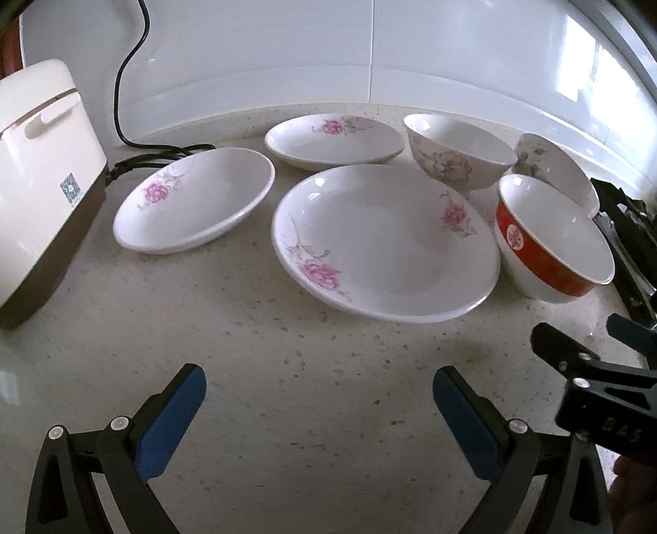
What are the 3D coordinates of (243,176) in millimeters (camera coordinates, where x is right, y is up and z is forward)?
(-73, 80, 220)

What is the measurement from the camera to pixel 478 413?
6.5 cm

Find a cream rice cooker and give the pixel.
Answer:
(20, 178)

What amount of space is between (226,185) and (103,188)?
0.503 ft

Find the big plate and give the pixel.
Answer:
[385,248]

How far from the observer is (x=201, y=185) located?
0.215 metres

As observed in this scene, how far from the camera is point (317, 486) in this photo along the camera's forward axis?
0.085 m

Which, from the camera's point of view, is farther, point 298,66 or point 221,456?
point 298,66

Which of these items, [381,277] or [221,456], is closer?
[221,456]

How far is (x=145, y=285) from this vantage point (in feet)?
0.493

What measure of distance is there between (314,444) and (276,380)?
0.036 metres

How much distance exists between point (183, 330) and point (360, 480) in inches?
4.61

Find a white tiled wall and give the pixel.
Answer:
(412, 50)

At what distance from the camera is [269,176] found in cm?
18.9

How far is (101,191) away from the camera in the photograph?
204 mm

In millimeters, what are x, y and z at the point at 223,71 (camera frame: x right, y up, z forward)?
(-115, 222, 230)

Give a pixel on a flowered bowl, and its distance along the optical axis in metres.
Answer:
[456,156], 0.167 metres

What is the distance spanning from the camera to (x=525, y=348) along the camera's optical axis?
0.415 feet

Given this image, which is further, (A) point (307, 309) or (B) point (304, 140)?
(B) point (304, 140)

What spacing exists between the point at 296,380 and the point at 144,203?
0.194m

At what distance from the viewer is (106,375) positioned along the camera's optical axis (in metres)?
0.108
